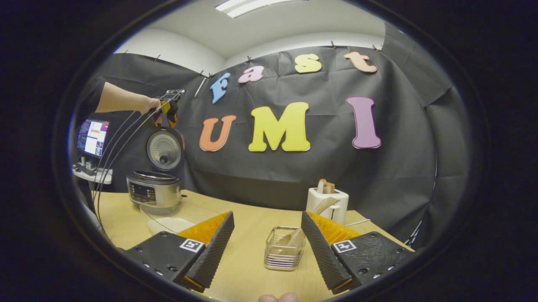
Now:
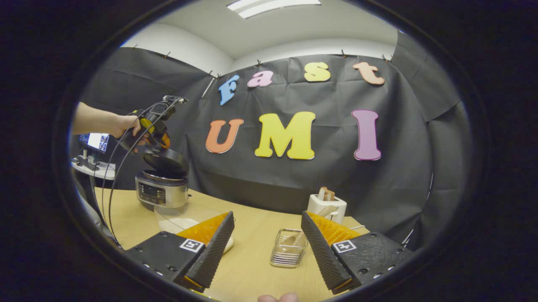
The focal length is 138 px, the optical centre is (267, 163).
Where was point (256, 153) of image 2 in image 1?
[250, 148]
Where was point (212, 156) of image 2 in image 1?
[206, 155]
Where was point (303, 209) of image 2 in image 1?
[302, 205]
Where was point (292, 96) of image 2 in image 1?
[283, 88]
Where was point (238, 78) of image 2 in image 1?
[229, 75]
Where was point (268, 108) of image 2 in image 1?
[260, 101]
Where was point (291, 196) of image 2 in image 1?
[289, 191]
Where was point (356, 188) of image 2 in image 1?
[357, 179]
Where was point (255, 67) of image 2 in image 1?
[245, 63]
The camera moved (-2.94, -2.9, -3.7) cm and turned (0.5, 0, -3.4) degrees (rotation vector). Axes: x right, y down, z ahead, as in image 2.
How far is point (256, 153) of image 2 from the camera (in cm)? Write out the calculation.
Match in image 1: (250, 148)
Lens distortion: small
Corrected for the turn = (250, 148) rotated by (-0.5, 0, 3.4) degrees = (251, 148)
Shift in x = 251 - 256 = -5 px, too small to triangulate
Estimated depth ≈ 85.5 cm
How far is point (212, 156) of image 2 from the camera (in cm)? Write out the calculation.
Match in image 1: (206, 155)
Lens distortion: small
Corrected for the turn = (206, 155) rotated by (-0.5, 0, 3.4) degrees = (207, 153)
Shift in x = 207 - 212 = -5 px, too small to triangulate
Estimated depth ≈ 100.0 cm
